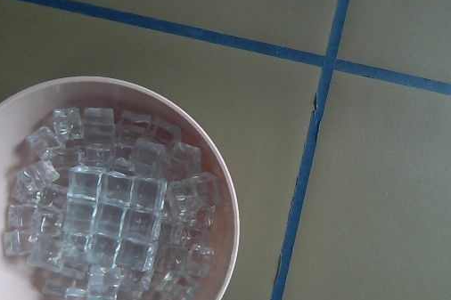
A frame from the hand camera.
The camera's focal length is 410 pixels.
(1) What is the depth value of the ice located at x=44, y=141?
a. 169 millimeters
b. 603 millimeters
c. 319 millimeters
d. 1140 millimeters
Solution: c
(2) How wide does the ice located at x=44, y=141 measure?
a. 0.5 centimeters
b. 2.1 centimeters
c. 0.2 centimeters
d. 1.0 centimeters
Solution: b
